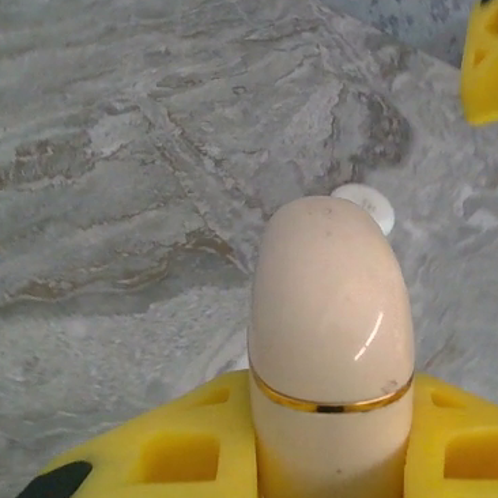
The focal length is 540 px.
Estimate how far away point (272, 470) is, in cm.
6.6
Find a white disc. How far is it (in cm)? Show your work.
Position in the image: (373, 197)
Opposite edges: (344, 185), (394, 222)
Apparent size = sqrt((394 - 344)^2 + (222 - 185)^2) = 62 px
Physical size ≈ 4.5 cm
Distance = focal length * physical size / apparent size = 540 * 4.5 / 62 = 39.2 cm
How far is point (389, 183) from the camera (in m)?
0.43
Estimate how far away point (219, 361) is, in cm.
28.9
